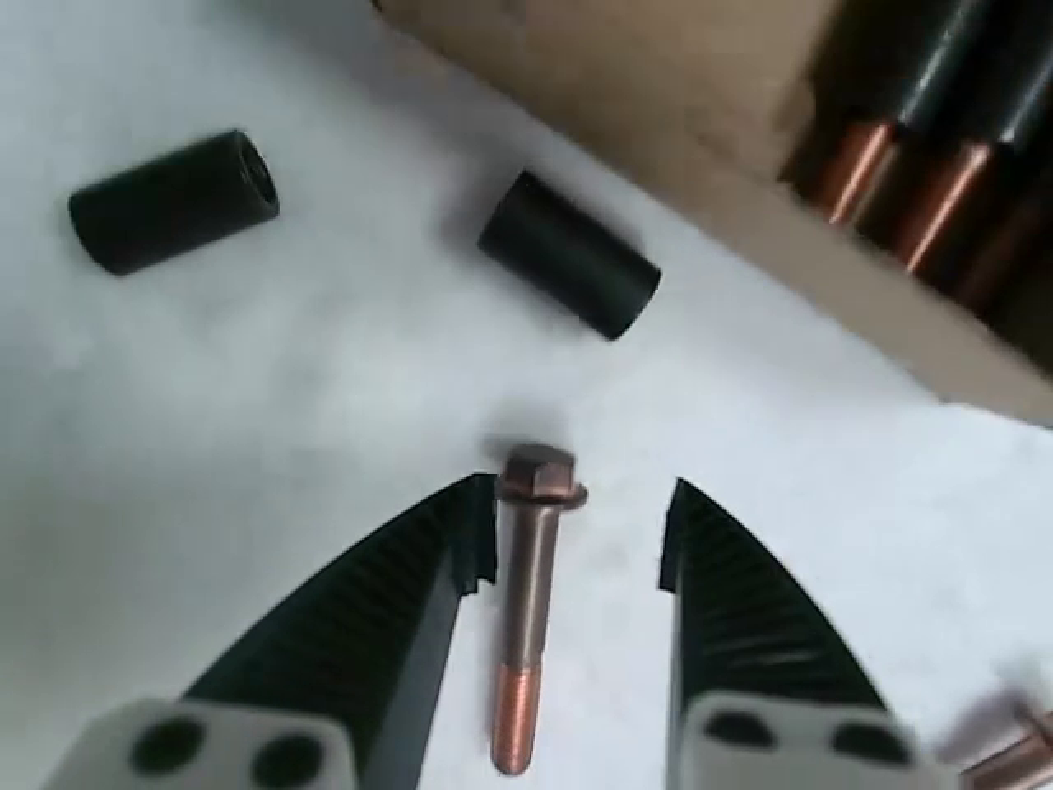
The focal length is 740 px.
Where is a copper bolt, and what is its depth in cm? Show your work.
Position in the image: (530, 608)
Opposite edges: (536, 720), (542, 445)
Span in pixels = sqrt((542 - 536)^2 + (720 - 445)^2) = 275 px
True span ≈ 6.2 cm
Distance from the camera = focal length * true span / span in pixels = 740 * 6.2 / 275 = 16.7 cm
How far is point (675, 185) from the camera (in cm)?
14.0
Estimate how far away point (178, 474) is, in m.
0.16
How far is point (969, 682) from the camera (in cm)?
17.2
